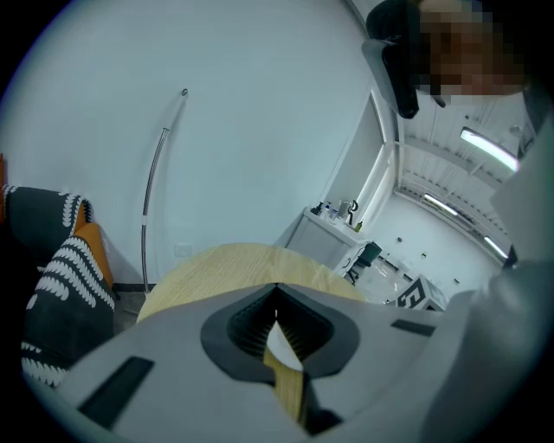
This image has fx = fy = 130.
Identify whichever of pixel (269, 207) and the white counter at (333, 220) lies farther from the camera. -> white counter at (333, 220)
Determine whether pixel (330, 244) is positioned farther from the camera than pixel (350, 143). Yes or no? -> No
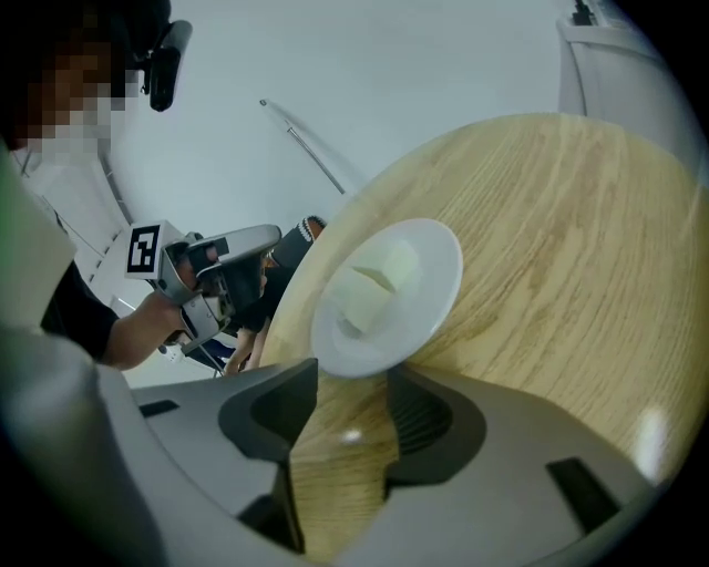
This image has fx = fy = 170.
Identify whichever of pixel (225, 258) and pixel (236, 302) lies farther from the camera. -> pixel (236, 302)
Determine whether pixel (285, 152) is positioned farther from the camera than pixel (212, 246). Yes or no? -> Yes
